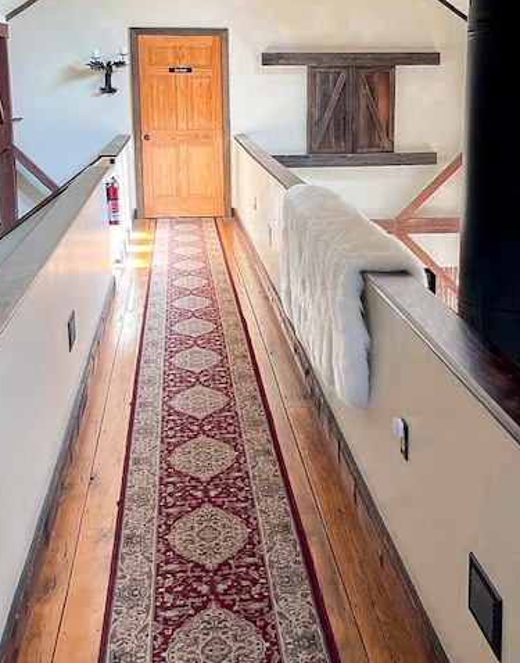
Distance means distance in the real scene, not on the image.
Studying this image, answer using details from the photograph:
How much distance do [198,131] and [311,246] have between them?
562cm

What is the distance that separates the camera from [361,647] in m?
2.06

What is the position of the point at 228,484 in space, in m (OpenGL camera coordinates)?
(-0.11, -0.51, -2.87)

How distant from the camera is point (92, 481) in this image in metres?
2.94

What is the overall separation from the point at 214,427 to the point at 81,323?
80cm

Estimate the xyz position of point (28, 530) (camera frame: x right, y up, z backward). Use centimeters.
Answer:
(-62, -53, -233)

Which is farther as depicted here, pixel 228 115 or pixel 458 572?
pixel 228 115

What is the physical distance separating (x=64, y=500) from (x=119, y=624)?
0.71 metres

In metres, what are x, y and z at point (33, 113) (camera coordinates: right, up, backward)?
(-2.13, 2.06, -7.83)

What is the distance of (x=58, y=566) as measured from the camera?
8.04 feet

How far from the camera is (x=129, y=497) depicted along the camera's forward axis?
2.82m

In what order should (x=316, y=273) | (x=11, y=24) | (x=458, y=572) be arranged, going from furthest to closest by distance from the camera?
1. (x=11, y=24)
2. (x=316, y=273)
3. (x=458, y=572)

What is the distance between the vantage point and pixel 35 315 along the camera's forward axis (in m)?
2.48

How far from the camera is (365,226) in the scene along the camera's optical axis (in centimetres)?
267

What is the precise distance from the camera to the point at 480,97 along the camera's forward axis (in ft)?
6.80

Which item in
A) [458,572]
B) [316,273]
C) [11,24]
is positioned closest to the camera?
[458,572]

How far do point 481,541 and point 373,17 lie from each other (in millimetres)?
7377

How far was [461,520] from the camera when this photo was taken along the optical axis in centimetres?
164

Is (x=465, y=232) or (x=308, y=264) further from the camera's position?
(x=308, y=264)

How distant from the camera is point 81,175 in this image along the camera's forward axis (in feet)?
16.0

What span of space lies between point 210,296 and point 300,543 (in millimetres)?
2825

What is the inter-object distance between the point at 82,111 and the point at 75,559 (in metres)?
6.18

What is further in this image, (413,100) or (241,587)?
(413,100)
